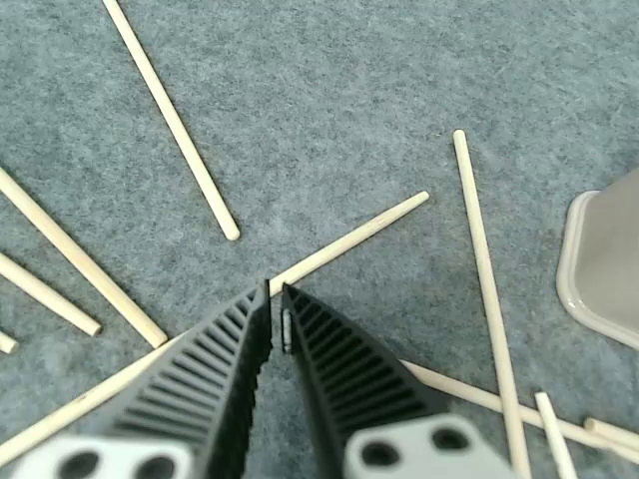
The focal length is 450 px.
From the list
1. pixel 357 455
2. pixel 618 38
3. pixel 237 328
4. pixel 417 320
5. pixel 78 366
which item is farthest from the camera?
pixel 618 38

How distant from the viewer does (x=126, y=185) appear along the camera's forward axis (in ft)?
0.57

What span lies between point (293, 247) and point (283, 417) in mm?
61

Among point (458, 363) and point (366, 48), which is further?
point (366, 48)

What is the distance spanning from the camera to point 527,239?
190 millimetres

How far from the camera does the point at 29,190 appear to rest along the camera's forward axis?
0.552ft

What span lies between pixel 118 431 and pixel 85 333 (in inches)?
3.50

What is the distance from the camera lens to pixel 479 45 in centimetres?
23.2

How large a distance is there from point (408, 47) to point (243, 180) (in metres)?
0.11

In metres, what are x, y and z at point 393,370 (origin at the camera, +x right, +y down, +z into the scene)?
(0.015, 0.026, 0.090)

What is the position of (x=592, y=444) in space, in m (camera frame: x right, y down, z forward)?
(0.097, 0.072, 0.159)

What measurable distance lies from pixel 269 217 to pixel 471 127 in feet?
0.35

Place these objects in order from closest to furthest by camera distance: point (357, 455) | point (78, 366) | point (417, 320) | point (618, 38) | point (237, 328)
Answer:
point (357, 455)
point (237, 328)
point (78, 366)
point (417, 320)
point (618, 38)

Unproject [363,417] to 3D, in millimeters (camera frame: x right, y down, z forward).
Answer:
(8, 31, 80)

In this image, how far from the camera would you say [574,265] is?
0.18 meters

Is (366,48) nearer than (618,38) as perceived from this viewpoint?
Yes

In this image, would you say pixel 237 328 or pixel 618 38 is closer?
pixel 237 328

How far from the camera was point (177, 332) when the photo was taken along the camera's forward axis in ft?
0.51

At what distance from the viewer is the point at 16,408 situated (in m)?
0.14

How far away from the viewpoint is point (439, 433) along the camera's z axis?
74 millimetres

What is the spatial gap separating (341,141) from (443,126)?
5.0 cm

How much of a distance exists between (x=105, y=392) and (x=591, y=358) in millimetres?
174

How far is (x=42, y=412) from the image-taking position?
142 millimetres
